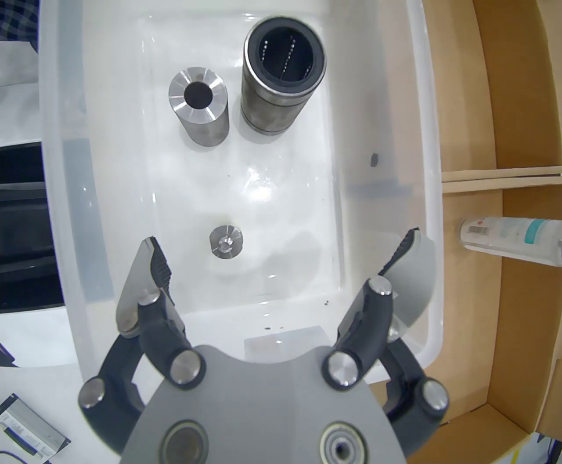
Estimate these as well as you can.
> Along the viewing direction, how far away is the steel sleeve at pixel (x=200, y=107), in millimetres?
That's 139 mm.
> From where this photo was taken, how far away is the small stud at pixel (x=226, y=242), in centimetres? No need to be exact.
I'd estimate 15 cm.
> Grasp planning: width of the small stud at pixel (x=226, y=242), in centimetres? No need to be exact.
Best guess: 2 cm.
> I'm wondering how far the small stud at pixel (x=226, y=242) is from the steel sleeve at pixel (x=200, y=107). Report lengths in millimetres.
It comes to 93 mm.
